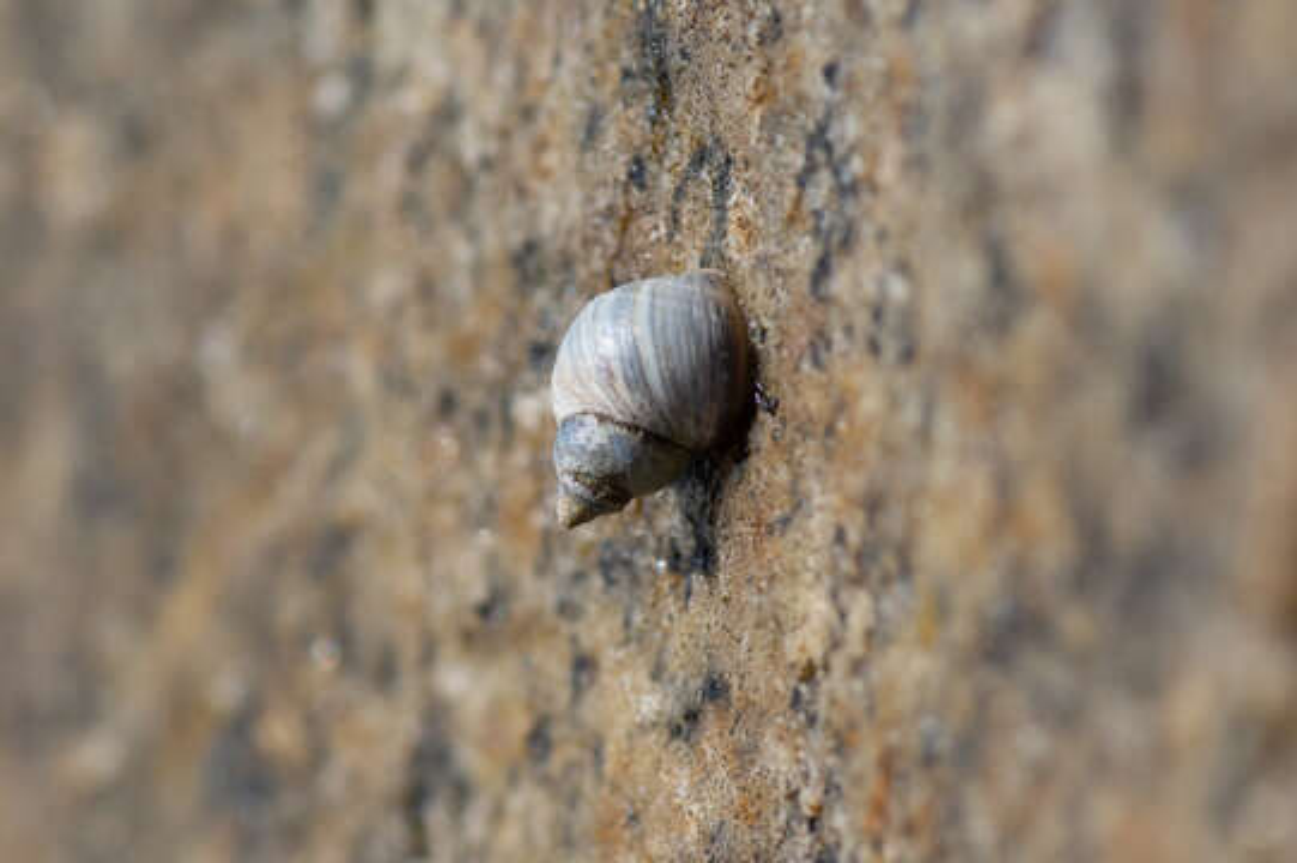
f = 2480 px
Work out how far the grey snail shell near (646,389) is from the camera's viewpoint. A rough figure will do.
4 inches
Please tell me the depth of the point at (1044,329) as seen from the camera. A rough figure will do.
3 inches
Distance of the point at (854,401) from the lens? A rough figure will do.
4 inches
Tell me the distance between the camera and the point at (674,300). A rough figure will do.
4 inches
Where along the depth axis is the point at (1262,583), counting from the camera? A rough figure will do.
3 inches
